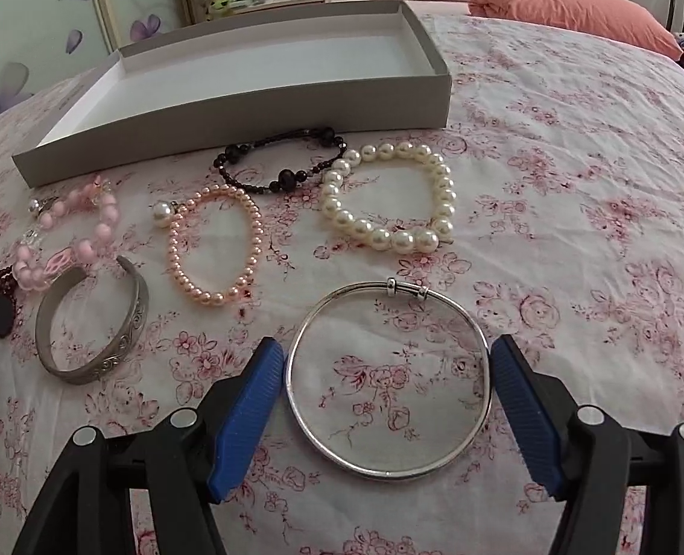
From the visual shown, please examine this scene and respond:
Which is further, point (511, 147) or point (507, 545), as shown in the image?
point (511, 147)

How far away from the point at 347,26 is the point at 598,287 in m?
0.329

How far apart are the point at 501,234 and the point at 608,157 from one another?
111 mm

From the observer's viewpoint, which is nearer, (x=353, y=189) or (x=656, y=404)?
(x=656, y=404)

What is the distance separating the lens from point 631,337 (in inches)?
4.47

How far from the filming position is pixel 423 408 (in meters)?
0.113

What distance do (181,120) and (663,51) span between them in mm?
1422

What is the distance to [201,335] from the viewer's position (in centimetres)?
13.8

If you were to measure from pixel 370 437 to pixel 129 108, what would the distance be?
0.322 metres

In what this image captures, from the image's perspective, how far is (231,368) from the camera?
0.129 metres

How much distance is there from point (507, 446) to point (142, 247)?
179 millimetres

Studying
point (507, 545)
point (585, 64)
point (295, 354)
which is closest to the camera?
point (507, 545)

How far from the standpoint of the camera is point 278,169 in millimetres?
191

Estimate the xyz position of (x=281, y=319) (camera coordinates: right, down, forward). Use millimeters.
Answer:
(-23, 16, 138)

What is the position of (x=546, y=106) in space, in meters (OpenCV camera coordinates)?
(0.142, -0.120, 0.213)

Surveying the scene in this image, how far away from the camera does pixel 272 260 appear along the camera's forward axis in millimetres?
155

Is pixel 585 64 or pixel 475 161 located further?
pixel 585 64

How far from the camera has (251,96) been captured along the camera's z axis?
179 millimetres

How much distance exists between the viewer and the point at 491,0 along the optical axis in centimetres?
93.7

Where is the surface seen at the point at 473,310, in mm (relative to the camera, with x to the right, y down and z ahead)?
(48, 12, 131)

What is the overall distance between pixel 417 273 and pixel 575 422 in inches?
3.51

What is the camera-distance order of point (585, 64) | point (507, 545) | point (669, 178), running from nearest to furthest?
point (507, 545), point (669, 178), point (585, 64)

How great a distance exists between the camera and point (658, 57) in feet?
1.021
